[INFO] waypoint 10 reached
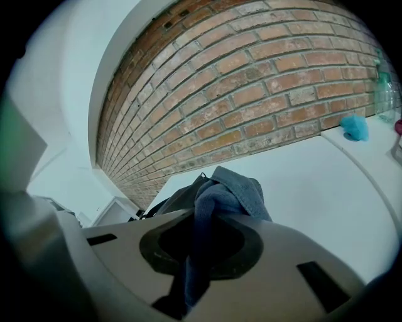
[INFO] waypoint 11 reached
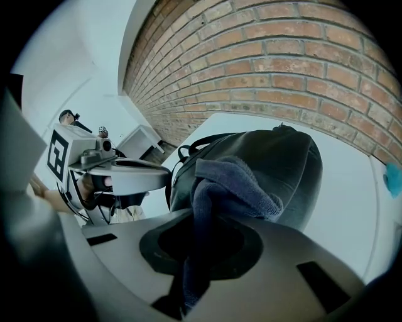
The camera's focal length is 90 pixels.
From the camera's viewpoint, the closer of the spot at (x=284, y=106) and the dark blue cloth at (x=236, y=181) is the dark blue cloth at (x=236, y=181).
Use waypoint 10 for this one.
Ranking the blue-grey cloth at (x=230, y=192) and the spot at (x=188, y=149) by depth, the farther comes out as the spot at (x=188, y=149).
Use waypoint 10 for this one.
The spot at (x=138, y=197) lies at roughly 1261 mm from the camera.
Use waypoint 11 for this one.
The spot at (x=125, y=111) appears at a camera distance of 1457 mm.
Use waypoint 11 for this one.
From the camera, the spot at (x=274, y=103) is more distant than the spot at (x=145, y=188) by 178 mm.
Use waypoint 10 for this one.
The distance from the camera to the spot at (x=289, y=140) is 279 mm.
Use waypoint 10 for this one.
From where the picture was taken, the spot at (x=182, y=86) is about 294 mm away.
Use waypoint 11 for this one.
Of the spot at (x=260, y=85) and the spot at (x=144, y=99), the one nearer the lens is the spot at (x=260, y=85).
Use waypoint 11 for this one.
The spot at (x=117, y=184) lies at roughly 88 mm from the camera.
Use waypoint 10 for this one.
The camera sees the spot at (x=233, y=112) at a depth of 300 mm.
